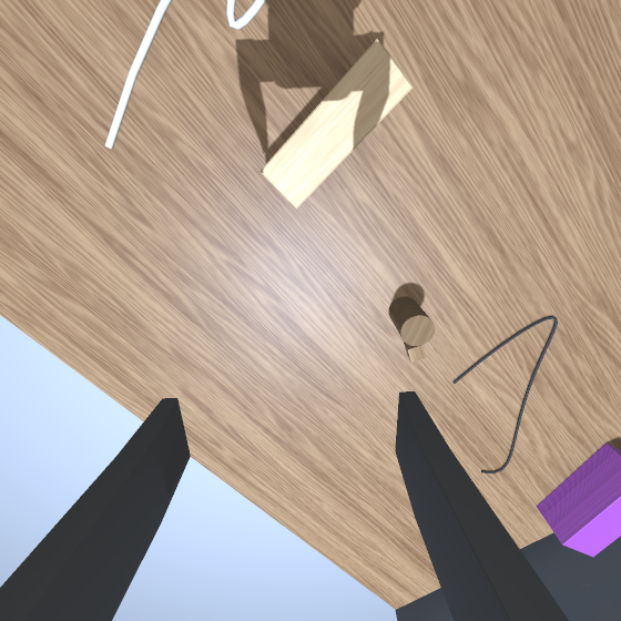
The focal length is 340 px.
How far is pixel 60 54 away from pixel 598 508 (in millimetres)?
807

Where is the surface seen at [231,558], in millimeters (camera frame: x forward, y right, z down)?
(1760, -412, 1289)

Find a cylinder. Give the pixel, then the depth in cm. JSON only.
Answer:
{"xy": [410, 321], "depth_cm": 34.6}

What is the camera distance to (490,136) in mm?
334

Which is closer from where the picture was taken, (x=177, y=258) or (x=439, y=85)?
(x=439, y=85)

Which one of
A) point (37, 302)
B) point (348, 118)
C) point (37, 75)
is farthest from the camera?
point (37, 302)

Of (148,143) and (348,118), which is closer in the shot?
(348,118)

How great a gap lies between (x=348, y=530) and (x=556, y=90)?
634mm

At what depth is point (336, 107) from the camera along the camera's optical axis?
279mm

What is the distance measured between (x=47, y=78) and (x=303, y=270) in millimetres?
297

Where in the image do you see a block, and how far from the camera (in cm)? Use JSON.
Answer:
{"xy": [337, 124], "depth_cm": 28.4}

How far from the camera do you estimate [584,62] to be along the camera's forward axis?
0.312 metres

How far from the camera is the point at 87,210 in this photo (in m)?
0.356

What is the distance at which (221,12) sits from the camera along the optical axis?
29.5 centimetres

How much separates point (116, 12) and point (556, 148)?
16.80 inches

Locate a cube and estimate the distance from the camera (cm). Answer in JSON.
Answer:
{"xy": [415, 352], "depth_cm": 40.4}

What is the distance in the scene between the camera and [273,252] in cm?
37.5

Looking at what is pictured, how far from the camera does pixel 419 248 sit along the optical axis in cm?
37.6

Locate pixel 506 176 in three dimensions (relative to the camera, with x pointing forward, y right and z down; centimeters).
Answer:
(34.8, 20.1, -13.7)

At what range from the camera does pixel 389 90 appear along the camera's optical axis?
10.84 inches
